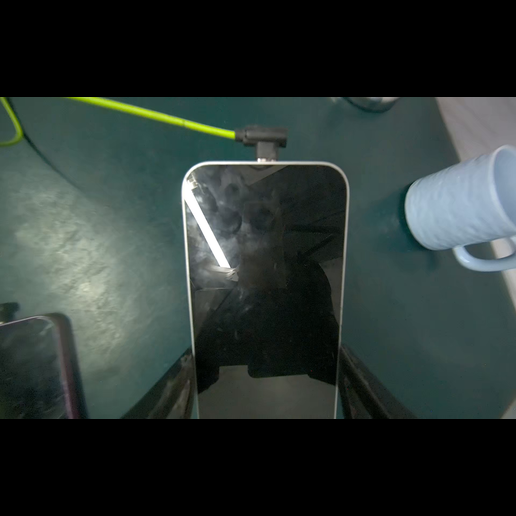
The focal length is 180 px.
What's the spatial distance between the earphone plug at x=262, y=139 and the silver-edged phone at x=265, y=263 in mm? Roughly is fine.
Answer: 54 mm
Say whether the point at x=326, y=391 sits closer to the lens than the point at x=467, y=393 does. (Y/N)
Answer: Y
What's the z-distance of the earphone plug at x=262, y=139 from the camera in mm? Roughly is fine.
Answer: 84 mm
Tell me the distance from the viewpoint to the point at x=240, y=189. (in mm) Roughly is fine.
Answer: 78 mm
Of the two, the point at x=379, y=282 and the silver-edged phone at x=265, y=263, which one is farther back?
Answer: the point at x=379, y=282
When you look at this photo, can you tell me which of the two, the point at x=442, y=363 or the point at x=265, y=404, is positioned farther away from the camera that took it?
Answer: the point at x=442, y=363
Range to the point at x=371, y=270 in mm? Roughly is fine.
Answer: 244 mm
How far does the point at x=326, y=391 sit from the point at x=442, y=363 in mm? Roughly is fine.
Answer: 299 mm
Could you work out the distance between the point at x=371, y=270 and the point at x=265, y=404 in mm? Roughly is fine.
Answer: 219 mm
